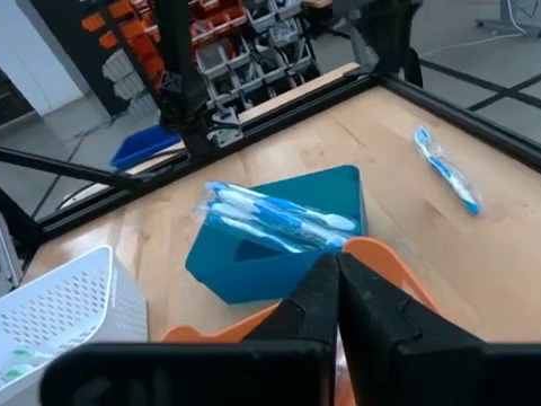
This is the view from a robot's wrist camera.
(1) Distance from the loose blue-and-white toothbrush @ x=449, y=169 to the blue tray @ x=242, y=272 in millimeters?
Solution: Roughly 271 mm.
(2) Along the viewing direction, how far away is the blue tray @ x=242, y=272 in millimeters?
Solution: About 358 mm.
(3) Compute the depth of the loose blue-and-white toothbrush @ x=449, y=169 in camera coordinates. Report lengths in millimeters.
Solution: It's about 423 mm away.
